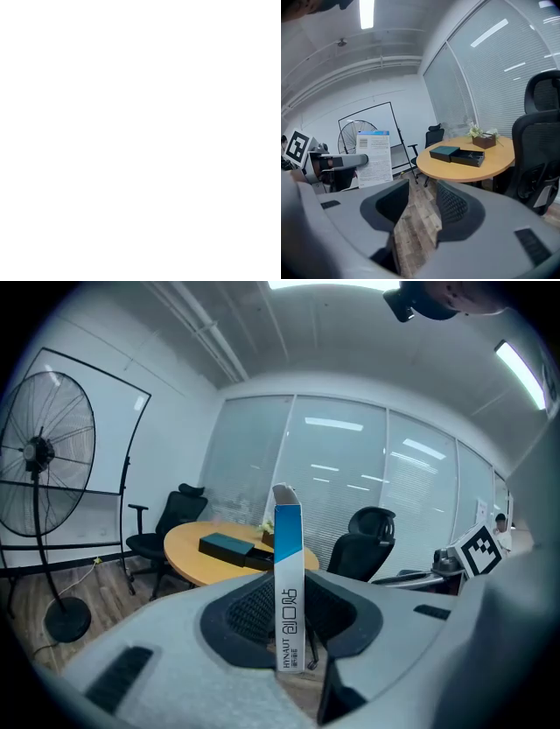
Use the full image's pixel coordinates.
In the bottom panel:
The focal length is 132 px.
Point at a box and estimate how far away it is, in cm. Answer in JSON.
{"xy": [288, 587], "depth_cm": 9.3}
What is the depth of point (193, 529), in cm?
80.3
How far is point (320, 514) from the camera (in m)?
1.245
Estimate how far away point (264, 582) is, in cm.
8.5
